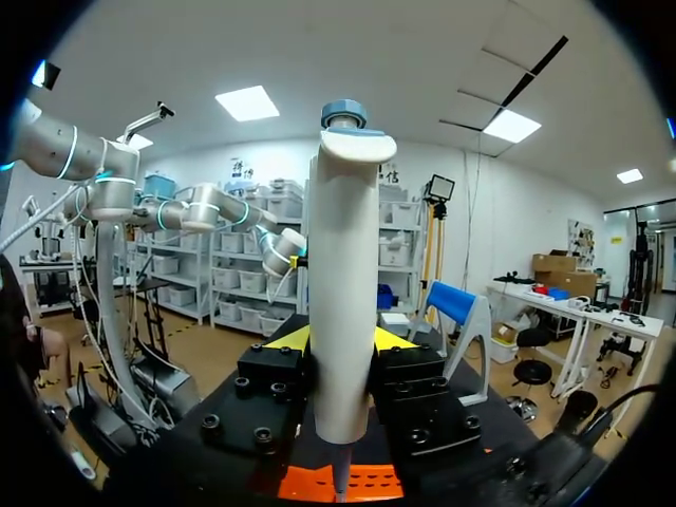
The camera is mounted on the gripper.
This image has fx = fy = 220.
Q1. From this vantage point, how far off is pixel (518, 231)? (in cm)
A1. It's about 257.5 centimetres away.

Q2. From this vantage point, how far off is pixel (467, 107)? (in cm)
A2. It's about 171.5 centimetres away.

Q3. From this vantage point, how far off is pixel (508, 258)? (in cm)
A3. It's about 258.2 centimetres away.

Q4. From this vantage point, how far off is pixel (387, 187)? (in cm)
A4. It's about 270.8 centimetres away.

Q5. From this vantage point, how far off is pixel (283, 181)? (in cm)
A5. It's about 226.4 centimetres away.

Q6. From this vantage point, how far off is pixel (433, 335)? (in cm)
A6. It's about 83.2 centimetres away.

